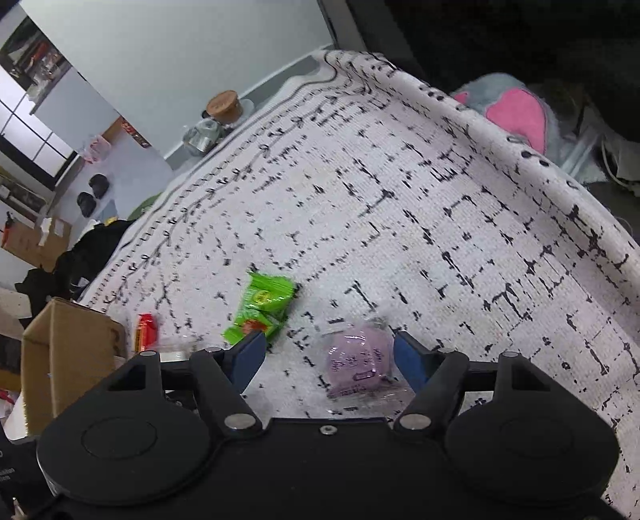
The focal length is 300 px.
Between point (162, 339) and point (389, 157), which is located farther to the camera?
point (162, 339)

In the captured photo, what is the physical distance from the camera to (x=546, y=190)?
0.13 m

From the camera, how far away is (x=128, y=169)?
135.4cm

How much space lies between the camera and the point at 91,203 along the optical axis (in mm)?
1329

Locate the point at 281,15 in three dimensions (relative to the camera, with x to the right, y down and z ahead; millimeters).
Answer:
(-190, -994, 883)

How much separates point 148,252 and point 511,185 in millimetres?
353

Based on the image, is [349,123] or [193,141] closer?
[349,123]

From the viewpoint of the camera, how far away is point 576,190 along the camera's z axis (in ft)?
0.39

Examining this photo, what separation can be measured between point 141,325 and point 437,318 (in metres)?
0.26

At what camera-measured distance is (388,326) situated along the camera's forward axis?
0.18 meters

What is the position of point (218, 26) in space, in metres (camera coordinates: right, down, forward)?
(-0.418, -0.895, 0.807)

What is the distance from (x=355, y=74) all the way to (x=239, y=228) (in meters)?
0.19

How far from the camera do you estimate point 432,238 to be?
0.627 feet

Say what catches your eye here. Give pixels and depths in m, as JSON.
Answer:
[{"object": "pink-purple wrapped bun", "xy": [358, 360], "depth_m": 0.159}, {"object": "red bar", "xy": [146, 330], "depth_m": 0.243}, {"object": "plush toy", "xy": [516, 112], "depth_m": 0.159}, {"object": "green snack", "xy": [262, 308], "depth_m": 0.194}]

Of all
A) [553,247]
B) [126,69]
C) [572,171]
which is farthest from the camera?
[126,69]

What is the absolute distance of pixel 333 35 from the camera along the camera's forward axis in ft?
3.41

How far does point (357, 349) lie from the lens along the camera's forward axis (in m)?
0.16

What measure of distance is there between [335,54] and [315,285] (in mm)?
249
